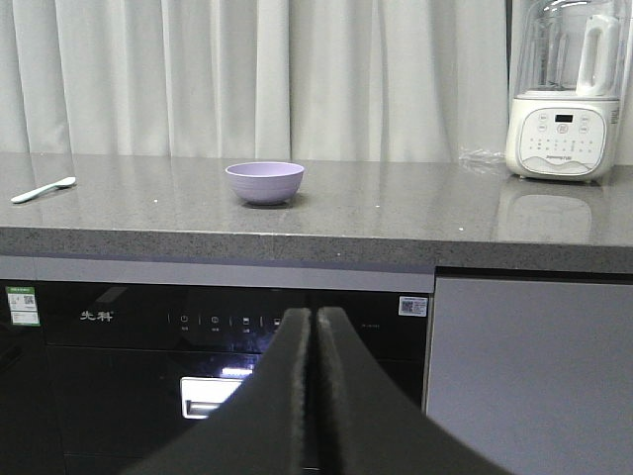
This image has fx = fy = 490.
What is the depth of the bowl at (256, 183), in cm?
79.4
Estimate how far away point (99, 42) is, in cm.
127.6
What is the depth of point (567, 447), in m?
0.761
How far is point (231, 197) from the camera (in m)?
0.881
